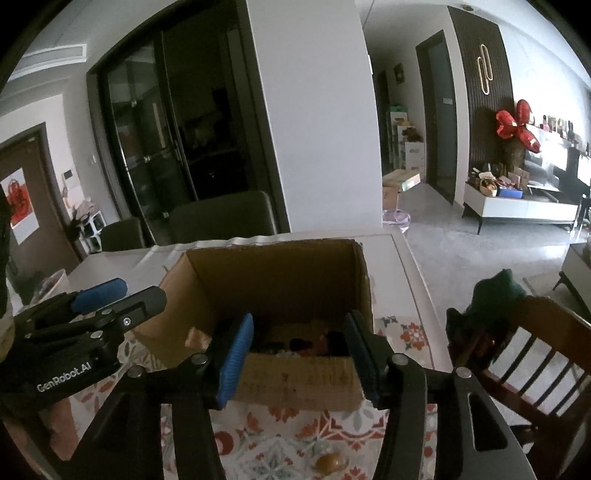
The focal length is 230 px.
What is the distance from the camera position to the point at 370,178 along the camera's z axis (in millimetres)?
1228

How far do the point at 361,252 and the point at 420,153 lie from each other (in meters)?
3.386

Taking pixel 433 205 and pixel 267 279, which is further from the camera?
pixel 433 205

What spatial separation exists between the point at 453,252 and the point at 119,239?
2.178 meters

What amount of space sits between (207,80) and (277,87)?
23.55 inches

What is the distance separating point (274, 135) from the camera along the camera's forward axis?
114.7cm

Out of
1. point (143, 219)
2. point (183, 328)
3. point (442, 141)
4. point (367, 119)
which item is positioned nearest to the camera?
point (183, 328)

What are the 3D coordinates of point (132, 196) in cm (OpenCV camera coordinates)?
(-148.3, -51.3, 157.9)

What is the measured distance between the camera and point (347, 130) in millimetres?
1090

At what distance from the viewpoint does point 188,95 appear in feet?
3.781

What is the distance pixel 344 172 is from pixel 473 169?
1.529m

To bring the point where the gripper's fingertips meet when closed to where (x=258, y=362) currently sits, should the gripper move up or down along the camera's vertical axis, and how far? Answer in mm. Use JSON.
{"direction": "down", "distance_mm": 41}

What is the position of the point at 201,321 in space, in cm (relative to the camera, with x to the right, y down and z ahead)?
(-14.6, 10.1, 30.9)

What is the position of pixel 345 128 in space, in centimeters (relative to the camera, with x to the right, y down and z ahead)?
(25.2, -68.2, 108.5)

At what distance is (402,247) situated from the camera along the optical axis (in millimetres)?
476

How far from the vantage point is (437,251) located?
1.586m

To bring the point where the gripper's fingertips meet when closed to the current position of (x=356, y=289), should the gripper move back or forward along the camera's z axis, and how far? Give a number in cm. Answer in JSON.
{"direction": "forward", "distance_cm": 14.1}

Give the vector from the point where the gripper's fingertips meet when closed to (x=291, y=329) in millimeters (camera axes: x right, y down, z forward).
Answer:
(-13, 79, 205)

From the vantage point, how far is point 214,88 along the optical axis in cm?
116.0

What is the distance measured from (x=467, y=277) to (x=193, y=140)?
7.114 ft

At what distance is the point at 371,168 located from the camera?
1.192 meters

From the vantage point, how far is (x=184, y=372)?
6.9 centimetres

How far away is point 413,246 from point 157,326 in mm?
1852

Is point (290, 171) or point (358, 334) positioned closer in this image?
point (358, 334)

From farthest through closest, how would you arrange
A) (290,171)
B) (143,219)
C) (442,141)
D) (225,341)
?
(442,141), (143,219), (290,171), (225,341)

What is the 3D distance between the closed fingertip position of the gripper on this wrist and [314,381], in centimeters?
7.0

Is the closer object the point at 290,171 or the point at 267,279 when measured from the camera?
the point at 267,279
